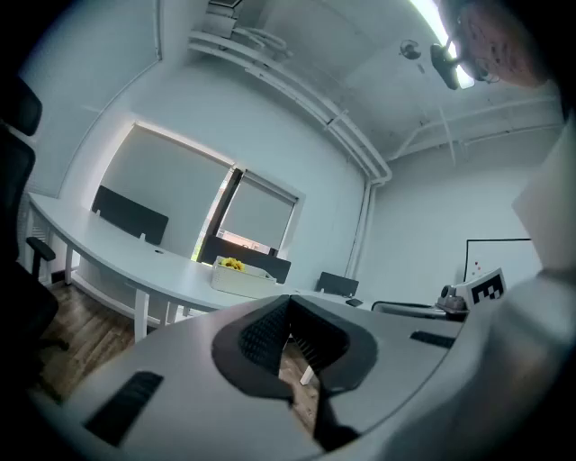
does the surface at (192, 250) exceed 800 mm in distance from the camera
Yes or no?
Yes

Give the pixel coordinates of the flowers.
(232, 263)

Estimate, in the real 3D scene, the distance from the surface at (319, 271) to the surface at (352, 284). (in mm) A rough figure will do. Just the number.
584

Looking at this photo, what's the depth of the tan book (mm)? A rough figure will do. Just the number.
No tan book in this image

